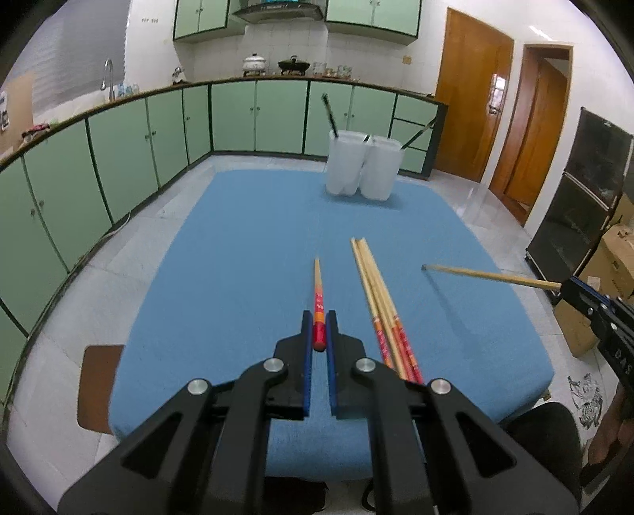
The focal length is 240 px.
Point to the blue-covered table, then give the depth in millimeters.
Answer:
(246, 258), 329 millimeters

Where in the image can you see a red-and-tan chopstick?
(317,291)

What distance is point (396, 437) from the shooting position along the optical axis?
4.4 cm

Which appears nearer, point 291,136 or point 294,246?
point 294,246

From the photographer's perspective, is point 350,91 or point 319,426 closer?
point 319,426

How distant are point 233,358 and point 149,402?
0.345ft

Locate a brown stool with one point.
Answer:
[99, 380]

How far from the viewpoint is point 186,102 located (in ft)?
4.742

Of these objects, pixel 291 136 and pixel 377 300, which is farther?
pixel 291 136

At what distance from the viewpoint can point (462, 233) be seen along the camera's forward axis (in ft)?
1.453

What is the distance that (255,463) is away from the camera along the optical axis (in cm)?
3.9

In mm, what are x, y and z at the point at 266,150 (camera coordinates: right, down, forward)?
(-485, -1020, 2082)

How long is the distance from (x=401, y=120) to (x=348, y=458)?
2200mm

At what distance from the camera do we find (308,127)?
190.3cm

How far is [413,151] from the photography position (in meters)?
1.913

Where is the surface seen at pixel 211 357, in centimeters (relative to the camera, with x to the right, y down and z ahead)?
(-10.8, 9.9, 21.6)

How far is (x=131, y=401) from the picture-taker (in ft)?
0.514

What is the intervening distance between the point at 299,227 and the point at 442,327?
0.262 metres

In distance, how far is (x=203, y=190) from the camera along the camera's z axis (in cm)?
154.3

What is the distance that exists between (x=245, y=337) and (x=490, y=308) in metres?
0.340
